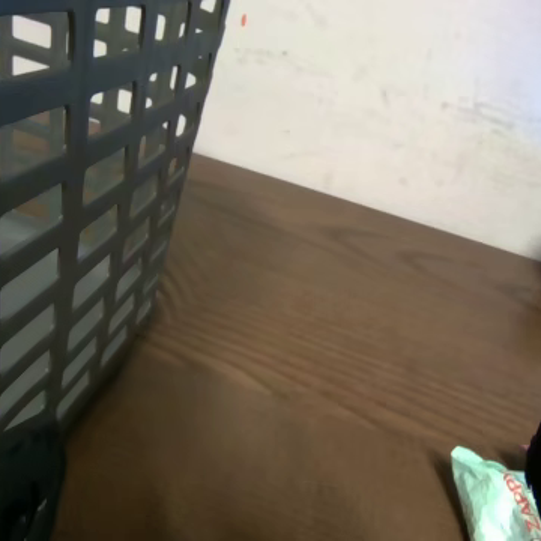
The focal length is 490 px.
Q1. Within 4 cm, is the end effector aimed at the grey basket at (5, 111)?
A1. no

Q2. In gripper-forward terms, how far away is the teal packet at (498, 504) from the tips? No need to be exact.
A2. 0.11 m

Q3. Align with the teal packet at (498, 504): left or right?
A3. right

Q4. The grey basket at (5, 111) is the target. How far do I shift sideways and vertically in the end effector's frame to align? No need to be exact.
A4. left 0.06 m; up 0.06 m

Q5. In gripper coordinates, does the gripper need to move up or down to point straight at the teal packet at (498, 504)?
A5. down

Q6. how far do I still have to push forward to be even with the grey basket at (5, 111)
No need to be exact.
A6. 0.04 m

